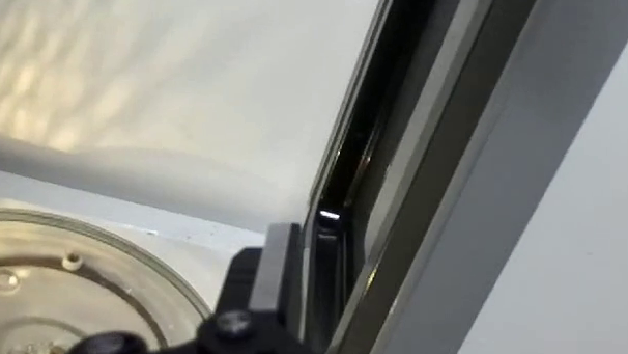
Question: Let me know the depth of the spot at (165,343). (Unit: centimetres) A rough figure will do. Answer in a sentence.
Answer: The distance from the camera to the spot at (165,343) comes out to 51 centimeters.

Question: Let me know the depth of the spot at (181,113). (Unit: centimetres) A rough figure will do. Answer in a sentence.
Answer: Looking through the camera, the spot at (181,113) is about 47 centimeters away.

Question: Which is further off, the spot at (8,249) or the spot at (547,138)? Answer in a sentence.
Answer: Between the spot at (547,138) and the spot at (8,249), the one that lies farther from the camera is the spot at (8,249).

Question: Say how much deeper the spot at (245,129) sits than the spot at (541,191). (Unit: centimetres) A rough figure will do. Answer in a sentence.
Answer: The camera's distance to the spot at (245,129) is greater than its distance to the spot at (541,191) by 28 centimeters.

